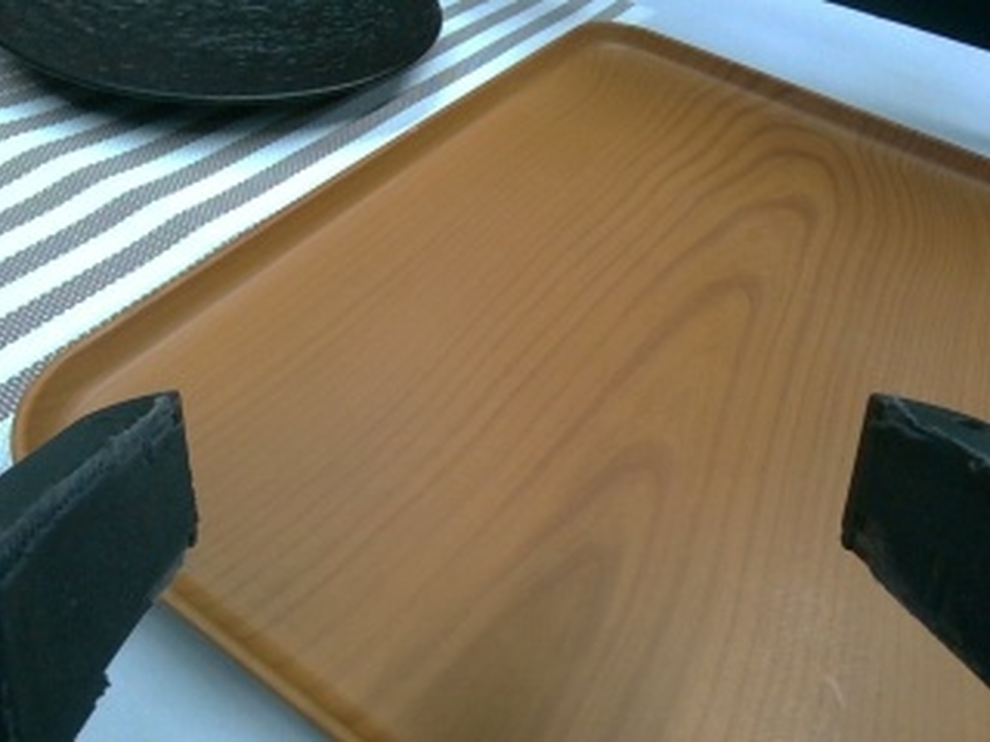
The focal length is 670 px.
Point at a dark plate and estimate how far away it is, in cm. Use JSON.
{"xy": [190, 51], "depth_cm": 30.8}
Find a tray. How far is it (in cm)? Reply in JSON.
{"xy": [527, 363], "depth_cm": 21.2}
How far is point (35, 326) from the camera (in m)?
0.201
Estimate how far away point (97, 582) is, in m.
0.066
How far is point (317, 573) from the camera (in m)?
0.159
